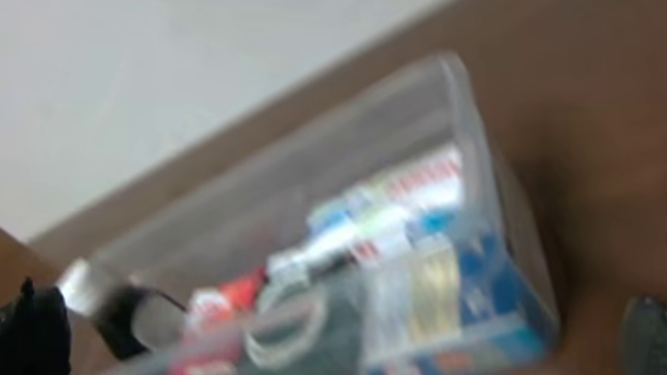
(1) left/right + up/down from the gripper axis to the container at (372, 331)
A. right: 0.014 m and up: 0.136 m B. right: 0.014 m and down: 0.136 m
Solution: B
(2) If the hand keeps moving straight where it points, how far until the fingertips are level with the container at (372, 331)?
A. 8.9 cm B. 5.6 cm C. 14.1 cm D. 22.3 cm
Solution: C
